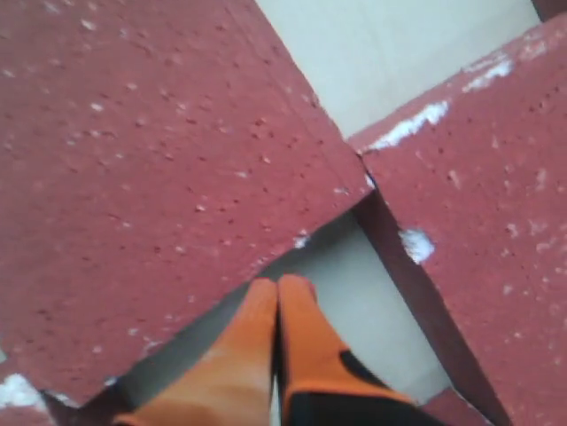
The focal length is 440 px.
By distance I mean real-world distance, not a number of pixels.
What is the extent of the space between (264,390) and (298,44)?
15.1cm

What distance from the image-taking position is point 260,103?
0.136 metres

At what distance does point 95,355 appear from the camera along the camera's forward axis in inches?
5.17

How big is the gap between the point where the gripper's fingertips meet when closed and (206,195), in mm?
41

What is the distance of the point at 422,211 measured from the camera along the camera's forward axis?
0.148m

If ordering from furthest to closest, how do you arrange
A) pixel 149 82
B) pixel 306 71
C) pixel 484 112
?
pixel 306 71, pixel 484 112, pixel 149 82

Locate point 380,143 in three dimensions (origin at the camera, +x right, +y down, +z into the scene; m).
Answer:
(0.032, -0.017, 0.145)

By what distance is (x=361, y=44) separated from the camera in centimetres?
19.0

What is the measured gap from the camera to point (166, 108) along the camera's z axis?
131mm

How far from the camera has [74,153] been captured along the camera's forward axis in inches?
5.00

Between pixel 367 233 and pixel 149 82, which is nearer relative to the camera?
pixel 149 82

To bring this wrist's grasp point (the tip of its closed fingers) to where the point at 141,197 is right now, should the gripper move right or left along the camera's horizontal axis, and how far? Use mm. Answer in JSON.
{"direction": "left", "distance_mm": 42}

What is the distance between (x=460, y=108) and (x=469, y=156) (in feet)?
0.054

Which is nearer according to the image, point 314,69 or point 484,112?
point 484,112

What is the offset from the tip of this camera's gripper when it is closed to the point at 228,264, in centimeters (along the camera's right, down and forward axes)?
(-1.7, -1.0, 1.6)

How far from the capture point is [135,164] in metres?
0.130

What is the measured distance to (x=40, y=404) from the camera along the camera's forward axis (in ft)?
0.424

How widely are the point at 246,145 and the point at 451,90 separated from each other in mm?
77

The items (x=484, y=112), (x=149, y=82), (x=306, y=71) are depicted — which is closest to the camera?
(x=149, y=82)

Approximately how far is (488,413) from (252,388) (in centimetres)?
15.0

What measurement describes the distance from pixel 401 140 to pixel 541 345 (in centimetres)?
9.0

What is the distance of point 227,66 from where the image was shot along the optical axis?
0.134 metres

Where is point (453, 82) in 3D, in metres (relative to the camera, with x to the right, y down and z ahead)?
(0.066, -0.043, 0.170)

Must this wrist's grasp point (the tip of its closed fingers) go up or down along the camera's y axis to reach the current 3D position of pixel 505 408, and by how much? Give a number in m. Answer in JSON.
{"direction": "down", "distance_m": 0.045}

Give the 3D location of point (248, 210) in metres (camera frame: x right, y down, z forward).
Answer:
(-0.011, 0.005, 0.137)

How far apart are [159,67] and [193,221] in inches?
1.84

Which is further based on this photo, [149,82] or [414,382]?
[414,382]
